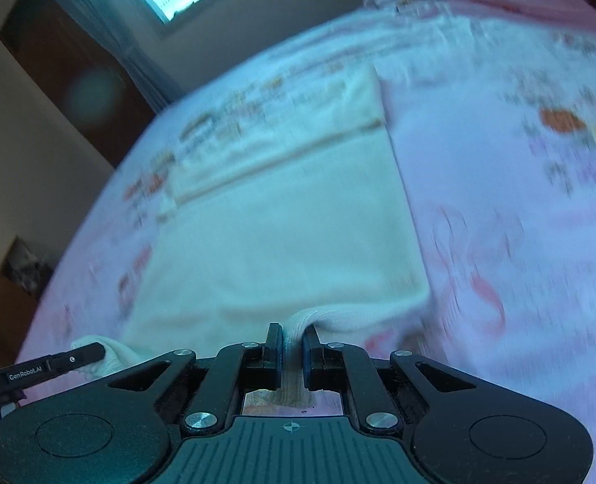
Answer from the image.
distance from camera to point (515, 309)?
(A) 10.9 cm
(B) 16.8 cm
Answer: B
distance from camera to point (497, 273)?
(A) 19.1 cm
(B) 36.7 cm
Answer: A
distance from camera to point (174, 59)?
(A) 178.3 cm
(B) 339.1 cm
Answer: A
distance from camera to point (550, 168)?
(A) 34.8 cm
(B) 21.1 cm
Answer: B
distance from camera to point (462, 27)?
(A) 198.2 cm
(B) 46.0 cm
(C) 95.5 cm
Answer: B
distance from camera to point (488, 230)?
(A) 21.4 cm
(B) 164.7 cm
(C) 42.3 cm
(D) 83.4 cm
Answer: A
